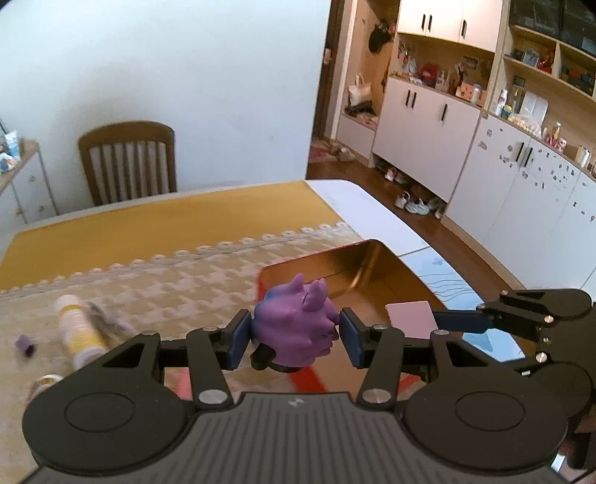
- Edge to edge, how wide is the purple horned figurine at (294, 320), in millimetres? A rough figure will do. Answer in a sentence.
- That'd be about 40 mm.
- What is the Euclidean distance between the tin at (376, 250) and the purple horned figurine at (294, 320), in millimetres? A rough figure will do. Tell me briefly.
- About 272 mm, straight-line.
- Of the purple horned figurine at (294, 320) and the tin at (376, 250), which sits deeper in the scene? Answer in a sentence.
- The tin is farther.
